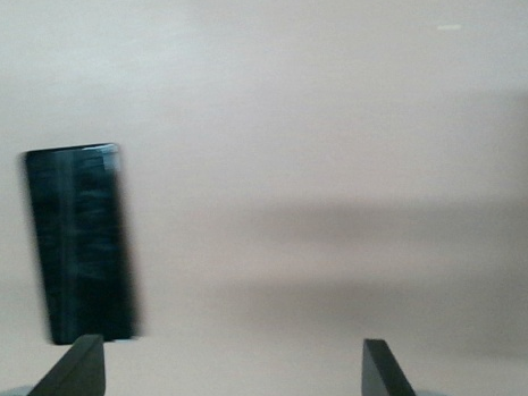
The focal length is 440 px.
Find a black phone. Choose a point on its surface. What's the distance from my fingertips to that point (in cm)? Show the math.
Where the fingertips would meet: at (237, 349), depth ≈ 16.4 cm
Black phone: at (73, 182), depth ≈ 34.5 cm
Forward = object depth − fingertip depth = 34.5 − 16.4 = 18.1 cm
Right of the fingertips ≈ -14.2 cm
Down from the fingertips ≈ -6.6 cm
Total distance = √(forward² + right² + down²) = √(18.1² + (-14.2)² + (-6.6)²) = 23.9 cm
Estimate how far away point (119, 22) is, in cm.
33.0
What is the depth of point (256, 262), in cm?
35.3
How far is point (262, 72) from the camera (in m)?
0.333
